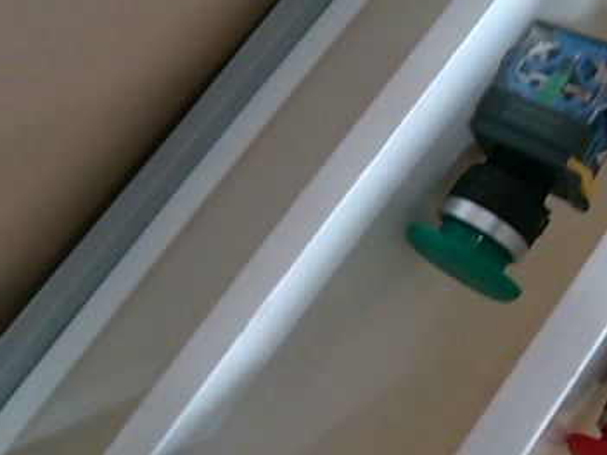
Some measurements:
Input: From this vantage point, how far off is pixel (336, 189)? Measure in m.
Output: 0.162m
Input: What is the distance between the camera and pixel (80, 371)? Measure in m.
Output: 0.210m
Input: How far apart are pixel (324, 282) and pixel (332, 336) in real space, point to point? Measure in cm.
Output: 2.1cm
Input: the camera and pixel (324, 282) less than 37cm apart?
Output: Yep
